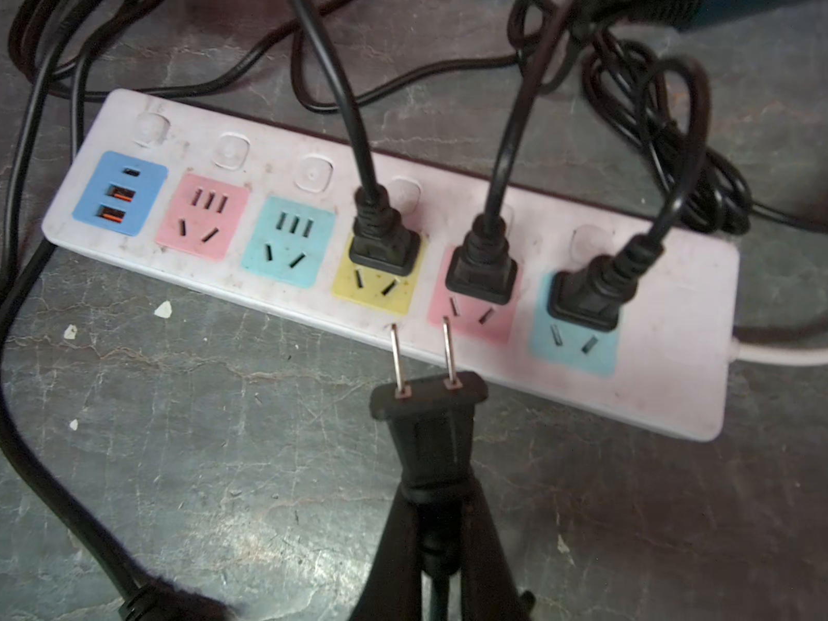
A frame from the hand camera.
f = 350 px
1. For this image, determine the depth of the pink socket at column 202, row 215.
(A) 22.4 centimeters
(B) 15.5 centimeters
(B) 15.5 centimeters
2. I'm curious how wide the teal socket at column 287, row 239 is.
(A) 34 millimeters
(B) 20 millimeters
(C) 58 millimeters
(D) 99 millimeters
(A) 34 millimeters
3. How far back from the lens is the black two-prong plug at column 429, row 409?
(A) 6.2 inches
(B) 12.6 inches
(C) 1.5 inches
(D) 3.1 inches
(D) 3.1 inches
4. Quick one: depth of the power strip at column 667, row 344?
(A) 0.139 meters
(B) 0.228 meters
(A) 0.139 meters
